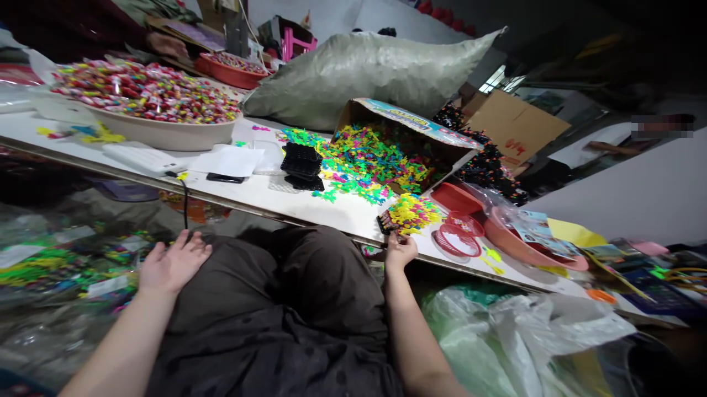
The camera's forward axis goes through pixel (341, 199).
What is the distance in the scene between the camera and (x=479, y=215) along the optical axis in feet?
2.53

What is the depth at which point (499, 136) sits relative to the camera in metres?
1.27

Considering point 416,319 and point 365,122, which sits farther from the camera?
point 365,122

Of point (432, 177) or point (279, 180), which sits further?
point (432, 177)

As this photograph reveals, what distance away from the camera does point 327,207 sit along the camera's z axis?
19.46 inches

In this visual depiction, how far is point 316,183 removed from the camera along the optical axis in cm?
52.9

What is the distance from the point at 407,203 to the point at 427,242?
217 mm

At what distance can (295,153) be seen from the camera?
1.483ft

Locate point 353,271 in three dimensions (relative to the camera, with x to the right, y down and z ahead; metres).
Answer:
(0.023, 0.180, 0.324)

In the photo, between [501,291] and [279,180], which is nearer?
[279,180]

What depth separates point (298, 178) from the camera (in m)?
0.51

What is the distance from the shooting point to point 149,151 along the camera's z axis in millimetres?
390

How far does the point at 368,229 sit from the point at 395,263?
0.434ft

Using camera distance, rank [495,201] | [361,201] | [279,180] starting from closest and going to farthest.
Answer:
[279,180] → [361,201] → [495,201]

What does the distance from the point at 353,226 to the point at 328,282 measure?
0.641 feet

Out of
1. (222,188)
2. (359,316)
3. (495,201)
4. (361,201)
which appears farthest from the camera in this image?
(495,201)

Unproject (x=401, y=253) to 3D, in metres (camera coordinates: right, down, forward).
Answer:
(0.140, 0.169, 0.402)

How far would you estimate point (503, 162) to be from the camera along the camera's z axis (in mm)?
1421

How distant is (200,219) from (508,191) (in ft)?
5.42

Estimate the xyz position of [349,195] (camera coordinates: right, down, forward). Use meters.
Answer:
(0.025, -0.016, 0.571)

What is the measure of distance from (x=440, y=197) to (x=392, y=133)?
1.422 feet

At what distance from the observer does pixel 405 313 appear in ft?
1.07

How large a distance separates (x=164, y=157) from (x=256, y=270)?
0.42m
